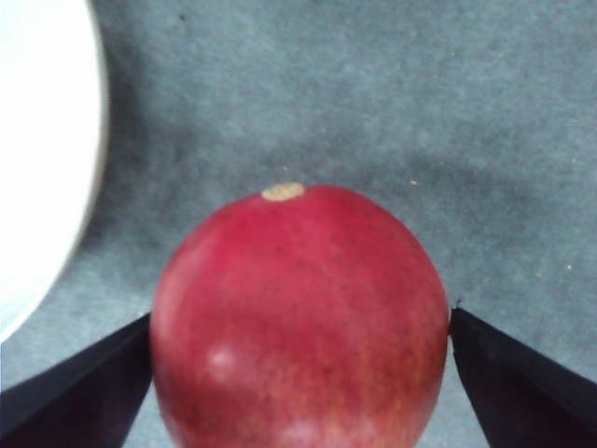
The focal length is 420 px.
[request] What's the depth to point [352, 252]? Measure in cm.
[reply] 9.0
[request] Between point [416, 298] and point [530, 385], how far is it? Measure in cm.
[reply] 2.8
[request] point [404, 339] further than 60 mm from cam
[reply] yes
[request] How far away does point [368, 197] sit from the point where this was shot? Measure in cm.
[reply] 14.8
